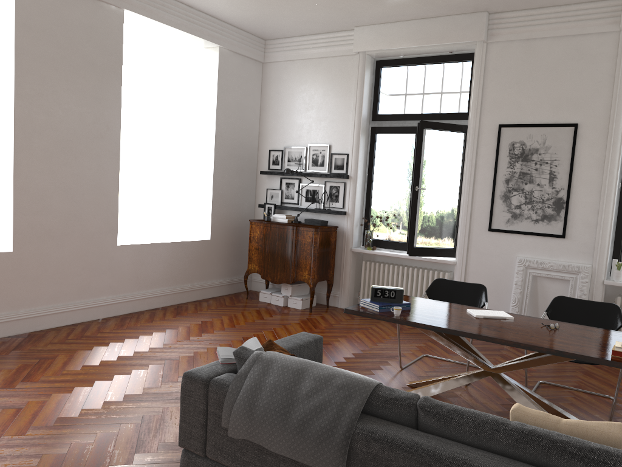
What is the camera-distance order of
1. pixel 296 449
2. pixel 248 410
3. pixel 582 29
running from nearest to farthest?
pixel 296 449, pixel 248 410, pixel 582 29

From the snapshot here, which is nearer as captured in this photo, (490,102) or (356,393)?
(356,393)

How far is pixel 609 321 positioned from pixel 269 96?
5.82 meters

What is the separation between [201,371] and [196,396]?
0.14m

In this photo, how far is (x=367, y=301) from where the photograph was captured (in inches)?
177

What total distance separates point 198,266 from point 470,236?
3814 millimetres

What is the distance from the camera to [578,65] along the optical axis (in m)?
6.15

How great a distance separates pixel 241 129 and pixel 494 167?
380cm

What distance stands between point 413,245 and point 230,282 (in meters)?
3.00

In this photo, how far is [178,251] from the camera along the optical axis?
7.46m

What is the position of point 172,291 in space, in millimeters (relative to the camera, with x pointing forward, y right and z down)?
(7411, -1910, 636)

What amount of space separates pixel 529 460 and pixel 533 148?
16.4 feet

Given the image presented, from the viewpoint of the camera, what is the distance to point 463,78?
715 centimetres

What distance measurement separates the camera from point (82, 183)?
6106 millimetres

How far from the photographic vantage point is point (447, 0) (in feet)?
20.6

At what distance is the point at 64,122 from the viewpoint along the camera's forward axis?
5.83m

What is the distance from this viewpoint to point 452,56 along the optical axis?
7178mm

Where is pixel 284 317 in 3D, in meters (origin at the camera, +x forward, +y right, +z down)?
(7.18, -0.35, 0.96)

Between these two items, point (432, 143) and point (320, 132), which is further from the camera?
point (320, 132)

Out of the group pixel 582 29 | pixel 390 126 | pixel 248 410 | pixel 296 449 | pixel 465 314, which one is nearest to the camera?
pixel 296 449

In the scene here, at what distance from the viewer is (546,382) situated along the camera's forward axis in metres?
5.18

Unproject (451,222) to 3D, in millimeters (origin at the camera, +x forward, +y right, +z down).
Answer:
(7183, 1876, -307)

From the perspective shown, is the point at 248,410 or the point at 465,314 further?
the point at 465,314
